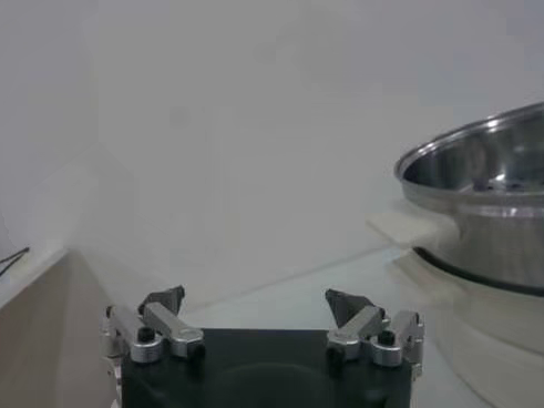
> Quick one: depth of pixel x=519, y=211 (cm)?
~24.9 centimetres
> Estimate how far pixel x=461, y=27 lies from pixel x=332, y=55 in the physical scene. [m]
~0.215 metres
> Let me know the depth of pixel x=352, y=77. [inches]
~23.8 inches
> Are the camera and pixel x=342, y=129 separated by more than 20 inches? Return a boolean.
True
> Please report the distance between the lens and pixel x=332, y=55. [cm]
~59.7 centimetres
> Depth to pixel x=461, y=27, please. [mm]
~619 millimetres
